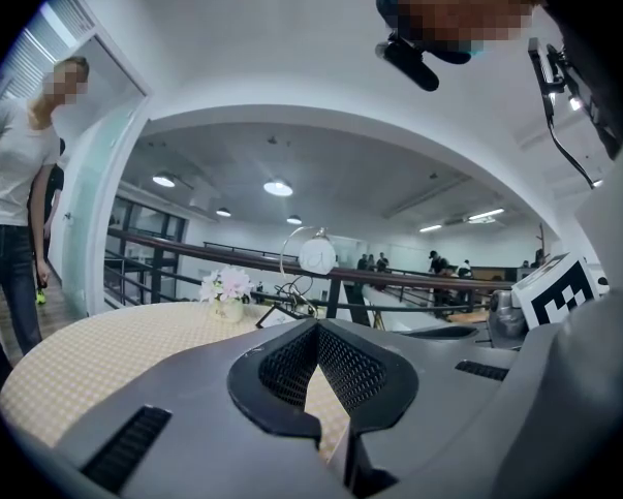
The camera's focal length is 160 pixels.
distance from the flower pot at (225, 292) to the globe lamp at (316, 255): 31.5 centimeters
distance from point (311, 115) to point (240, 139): 214.6 centimeters
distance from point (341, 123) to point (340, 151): 176.0 centimeters
